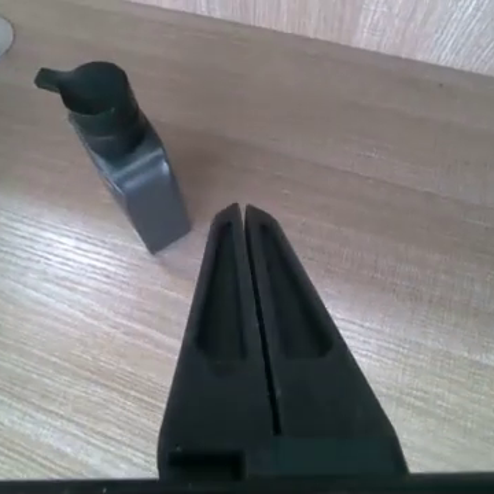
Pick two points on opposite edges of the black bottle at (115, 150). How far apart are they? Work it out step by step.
Actual size ≈ 3.6 cm
Opposite edges: (95, 164), (151, 126)
Size in the image = √((151 − 95)² + (164 − 126)²) = 68 px
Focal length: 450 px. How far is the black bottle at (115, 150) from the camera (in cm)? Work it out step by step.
Depth = focal length × actual size / size in the image = 450 × 3.6 / 68 = 23.8 cm
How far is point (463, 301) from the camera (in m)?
0.30
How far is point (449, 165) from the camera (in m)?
0.34
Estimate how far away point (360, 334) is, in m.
0.30
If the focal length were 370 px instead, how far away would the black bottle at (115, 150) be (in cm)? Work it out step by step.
Depth = focal length × actual size / size in the image = 370 × 3.6 / 68 = 19.6 cm
